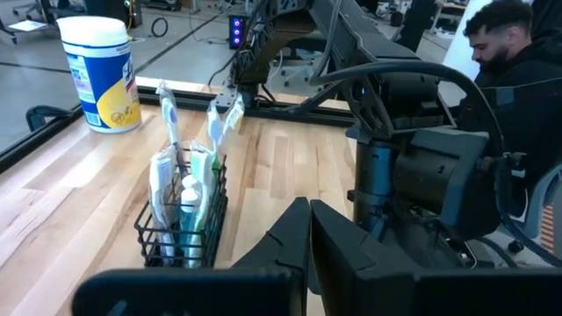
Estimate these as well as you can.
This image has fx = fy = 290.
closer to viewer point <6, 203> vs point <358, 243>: Point <358, 243>
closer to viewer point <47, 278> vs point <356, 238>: Point <356, 238>
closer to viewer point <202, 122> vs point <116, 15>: Point <202, 122>
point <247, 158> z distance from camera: 595 mm
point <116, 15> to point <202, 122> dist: 3499 mm
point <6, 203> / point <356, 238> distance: 563 mm
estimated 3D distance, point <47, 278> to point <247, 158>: 362 mm
